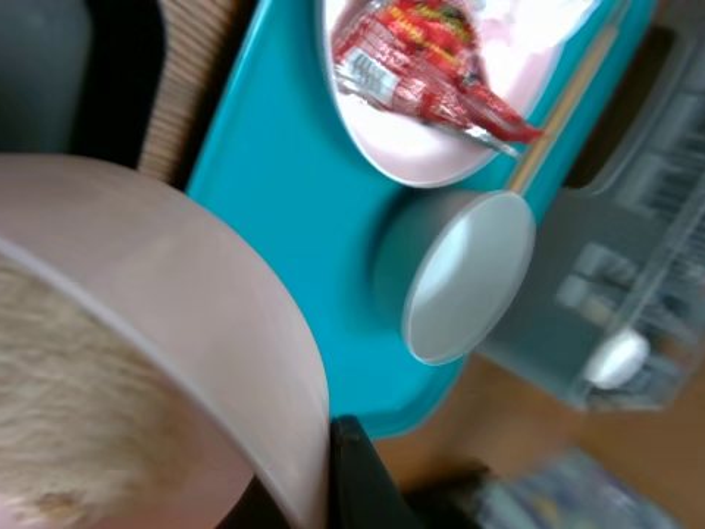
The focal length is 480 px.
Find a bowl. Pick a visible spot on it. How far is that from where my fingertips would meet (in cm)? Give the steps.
Where the fingertips would meet: pixel (318, 435), depth ≈ 9.5 cm
Bowl: pixel (434, 232), depth ≈ 26.1 cm
Ahead = object depth − fingertip depth = 26.1 − 9.5 = 16.6 cm
Right of the fingertips ≈ 6.2 cm
Down from the fingertips ≈ -5.2 cm
Total distance = √(ahead² + right² + down²) = √(16.6² + 6.2² + (-5.2)²) = 18.5 cm
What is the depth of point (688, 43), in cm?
38.7
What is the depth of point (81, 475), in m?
0.12
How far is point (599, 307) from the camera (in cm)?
39.4
